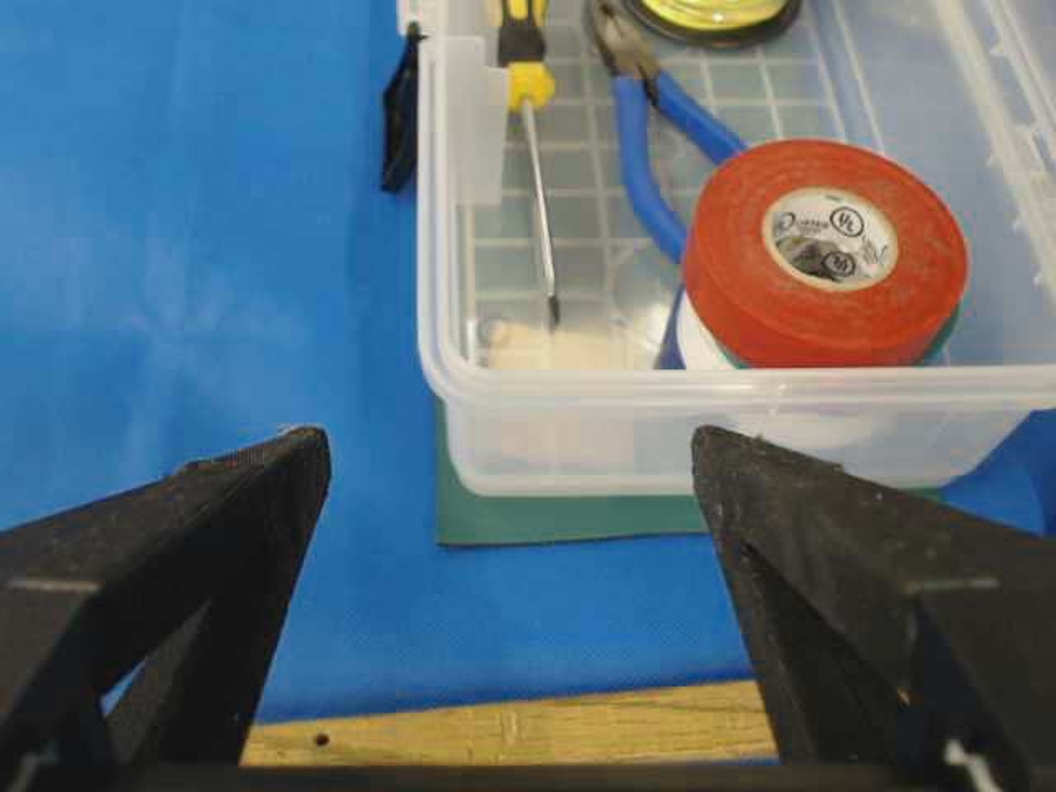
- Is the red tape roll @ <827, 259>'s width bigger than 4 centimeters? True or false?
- True.
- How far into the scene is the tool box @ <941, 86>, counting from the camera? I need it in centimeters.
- Measured from the camera, the tool box @ <941, 86> is 37.5 centimeters away.
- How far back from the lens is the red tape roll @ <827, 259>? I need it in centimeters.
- Relative to the camera, the red tape roll @ <827, 259> sits at a depth of 29.8 centimeters.
